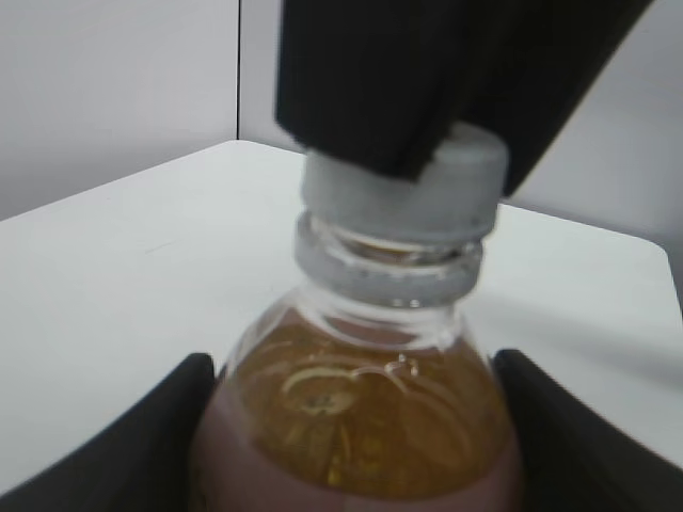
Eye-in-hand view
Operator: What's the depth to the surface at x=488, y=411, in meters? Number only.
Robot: 0.097
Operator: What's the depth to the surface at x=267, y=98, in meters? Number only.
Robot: 0.655
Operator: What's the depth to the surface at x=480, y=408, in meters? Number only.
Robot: 0.096
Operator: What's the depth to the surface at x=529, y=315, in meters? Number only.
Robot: 0.393
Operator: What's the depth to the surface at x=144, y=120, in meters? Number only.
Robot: 0.596
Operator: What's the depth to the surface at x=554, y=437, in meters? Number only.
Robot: 0.088
